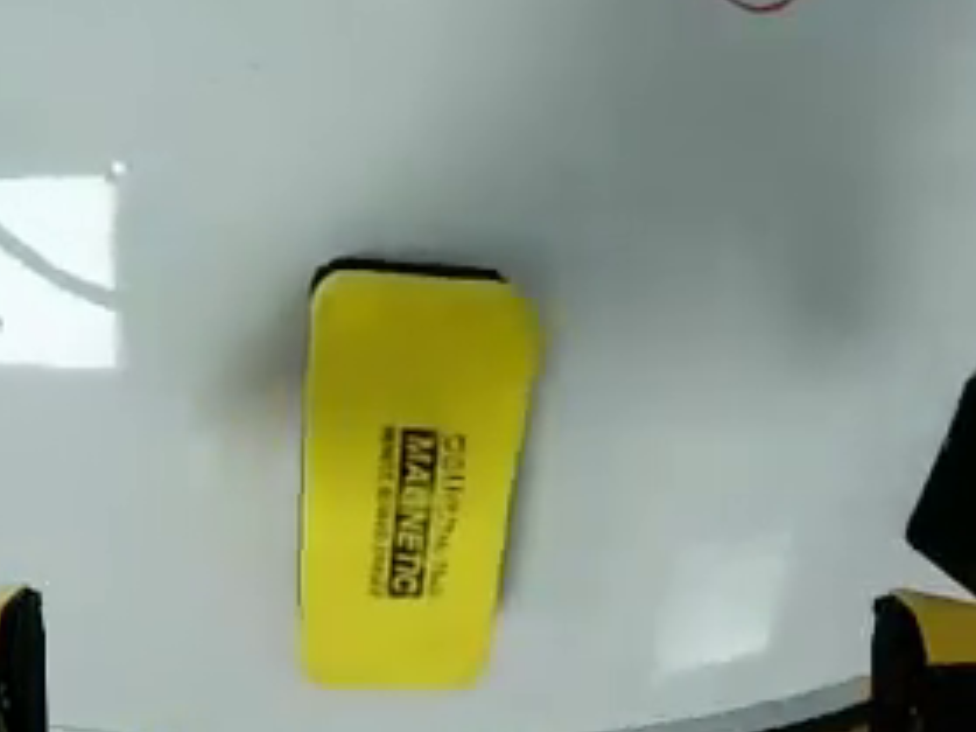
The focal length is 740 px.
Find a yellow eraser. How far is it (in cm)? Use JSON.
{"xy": [421, 355], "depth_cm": 15.5}
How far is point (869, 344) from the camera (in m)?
0.208
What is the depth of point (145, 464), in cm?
17.6
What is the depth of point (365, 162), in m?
0.170
